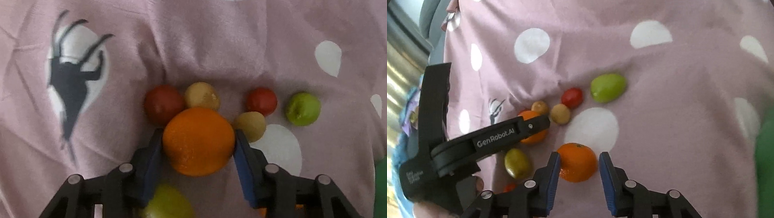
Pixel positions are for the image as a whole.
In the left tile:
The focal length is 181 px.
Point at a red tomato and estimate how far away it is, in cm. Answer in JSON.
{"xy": [164, 104], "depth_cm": 11.8}
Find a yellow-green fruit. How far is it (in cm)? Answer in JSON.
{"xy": [168, 214], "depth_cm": 8.1}
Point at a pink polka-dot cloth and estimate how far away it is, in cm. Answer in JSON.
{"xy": [200, 19], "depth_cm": 12.3}
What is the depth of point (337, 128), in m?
0.17
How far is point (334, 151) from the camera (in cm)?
16.2
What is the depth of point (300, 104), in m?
0.15
